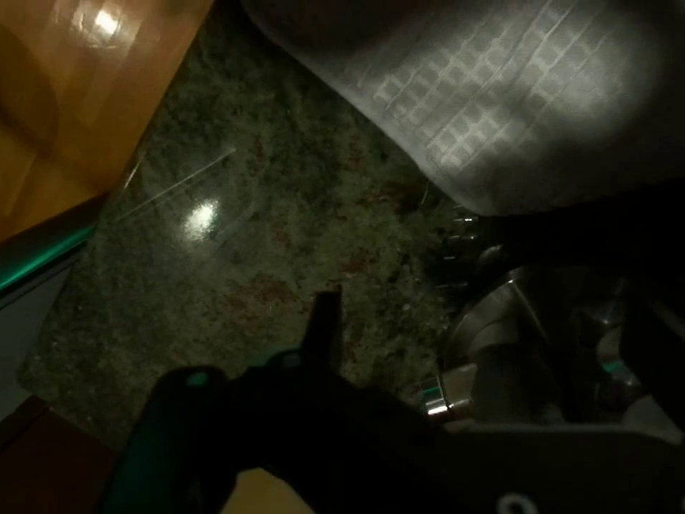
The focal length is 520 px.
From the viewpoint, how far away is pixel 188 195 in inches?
16.78

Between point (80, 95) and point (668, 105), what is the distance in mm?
1496

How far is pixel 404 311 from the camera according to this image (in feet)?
1.396

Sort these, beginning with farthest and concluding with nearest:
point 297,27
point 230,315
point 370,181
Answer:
point 230,315 > point 370,181 > point 297,27

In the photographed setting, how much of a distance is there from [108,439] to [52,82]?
4.004 ft

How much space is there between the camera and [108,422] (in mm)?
559

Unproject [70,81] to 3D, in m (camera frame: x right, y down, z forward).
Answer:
(-0.712, -0.464, 1.442)

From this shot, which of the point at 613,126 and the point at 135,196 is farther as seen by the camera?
the point at 135,196

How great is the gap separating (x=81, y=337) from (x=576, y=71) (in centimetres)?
47.9

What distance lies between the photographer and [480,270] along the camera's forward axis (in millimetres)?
395

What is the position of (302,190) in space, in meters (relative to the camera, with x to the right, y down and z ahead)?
(-0.029, -0.050, 0.401)

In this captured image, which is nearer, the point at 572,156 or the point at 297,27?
the point at 572,156

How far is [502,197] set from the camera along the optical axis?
0.335 m

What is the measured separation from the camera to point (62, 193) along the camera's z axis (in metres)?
1.610

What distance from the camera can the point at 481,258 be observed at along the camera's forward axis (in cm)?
39.1

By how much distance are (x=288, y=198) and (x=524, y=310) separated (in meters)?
0.194

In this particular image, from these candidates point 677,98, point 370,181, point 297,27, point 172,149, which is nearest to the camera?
point 677,98

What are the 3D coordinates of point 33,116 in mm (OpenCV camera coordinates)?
(-850, -388, 1520)

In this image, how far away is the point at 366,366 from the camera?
17.97 inches

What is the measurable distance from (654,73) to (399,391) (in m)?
0.311

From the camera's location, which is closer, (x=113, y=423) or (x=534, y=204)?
(x=534, y=204)

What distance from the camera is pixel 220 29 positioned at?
36.6cm

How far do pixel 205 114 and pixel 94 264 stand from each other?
181 mm
